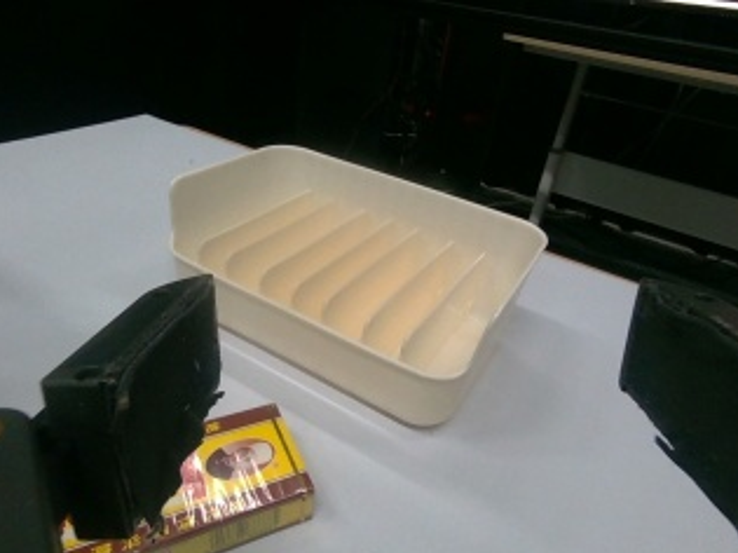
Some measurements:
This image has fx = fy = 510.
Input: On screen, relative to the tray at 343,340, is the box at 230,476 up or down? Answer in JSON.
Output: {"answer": "down"}
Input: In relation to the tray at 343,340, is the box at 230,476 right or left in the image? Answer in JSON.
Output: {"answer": "left"}
